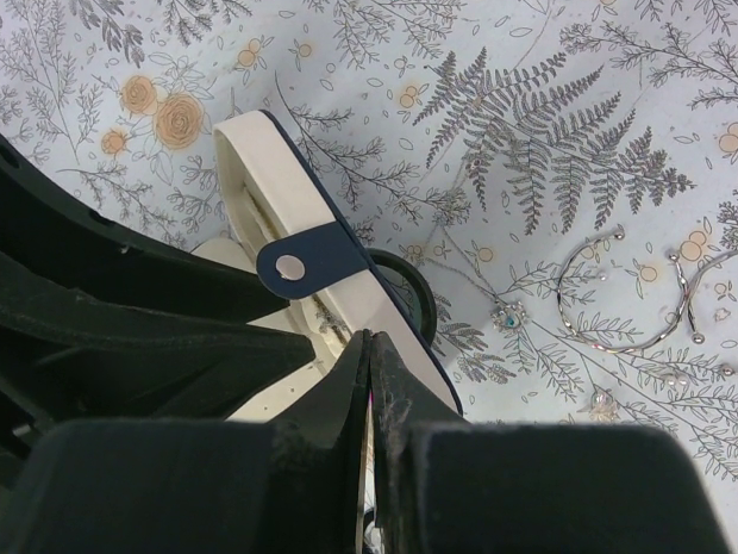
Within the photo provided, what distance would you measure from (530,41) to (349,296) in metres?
0.205

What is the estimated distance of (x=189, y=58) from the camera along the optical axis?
0.327 metres

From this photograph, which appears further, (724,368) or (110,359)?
(724,368)

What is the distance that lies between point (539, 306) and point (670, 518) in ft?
0.814

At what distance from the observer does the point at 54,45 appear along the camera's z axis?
35.7cm

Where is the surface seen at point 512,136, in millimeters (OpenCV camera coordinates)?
(84, -82, 271)

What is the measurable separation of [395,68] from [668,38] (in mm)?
152

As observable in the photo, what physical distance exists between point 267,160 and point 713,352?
0.808ft

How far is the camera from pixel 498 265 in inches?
10.69

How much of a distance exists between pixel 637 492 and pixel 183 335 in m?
0.139

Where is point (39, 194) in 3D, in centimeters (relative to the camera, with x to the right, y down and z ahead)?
(-10.4, -2.6, 14.8)

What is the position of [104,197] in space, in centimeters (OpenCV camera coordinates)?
(-19.4, -5.9, 34.2)

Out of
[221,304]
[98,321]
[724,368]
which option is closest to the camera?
[98,321]

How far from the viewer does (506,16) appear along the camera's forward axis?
0.899 ft

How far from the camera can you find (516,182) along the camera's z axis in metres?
0.270

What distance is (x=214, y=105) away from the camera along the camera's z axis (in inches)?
12.63

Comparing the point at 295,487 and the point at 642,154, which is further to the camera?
the point at 642,154

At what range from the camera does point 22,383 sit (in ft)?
0.385

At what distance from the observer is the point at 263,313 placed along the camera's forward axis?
21.1 centimetres

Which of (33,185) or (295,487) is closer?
(295,487)

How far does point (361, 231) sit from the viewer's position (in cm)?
29.3

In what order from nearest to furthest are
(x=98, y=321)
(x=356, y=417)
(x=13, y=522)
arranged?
(x=13, y=522) → (x=356, y=417) → (x=98, y=321)

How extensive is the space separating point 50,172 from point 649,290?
1.371 ft
